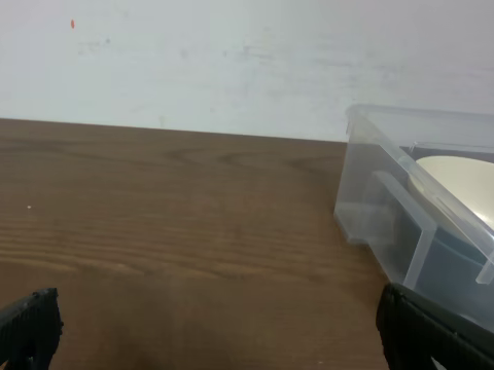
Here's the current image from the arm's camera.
[request] lateral offset of the container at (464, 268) from the end effector's fingertips. Use meters.
[reply] Right 0.173 m.
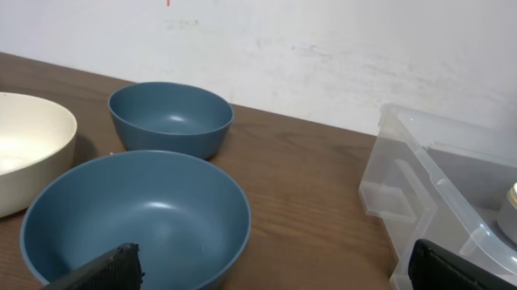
[request] lateral offset of the white bowl at (32, 124) from the end effector's fingertips. Use meters.
[reply] Left 0.292 m.
